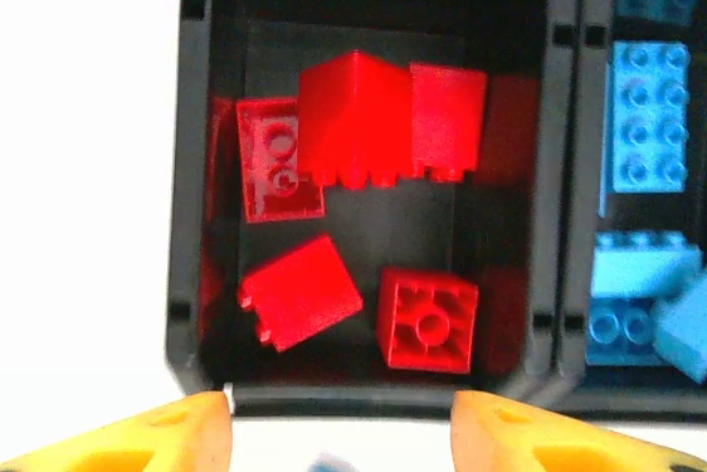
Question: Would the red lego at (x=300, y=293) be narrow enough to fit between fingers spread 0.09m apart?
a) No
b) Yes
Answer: b

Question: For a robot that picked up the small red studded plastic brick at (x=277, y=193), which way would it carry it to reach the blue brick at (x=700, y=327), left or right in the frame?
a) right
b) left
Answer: a

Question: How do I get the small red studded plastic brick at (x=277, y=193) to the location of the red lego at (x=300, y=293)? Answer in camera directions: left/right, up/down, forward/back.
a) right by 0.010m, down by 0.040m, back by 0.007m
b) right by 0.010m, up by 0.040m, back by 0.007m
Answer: a

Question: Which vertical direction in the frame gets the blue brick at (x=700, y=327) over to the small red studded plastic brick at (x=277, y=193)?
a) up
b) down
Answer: a

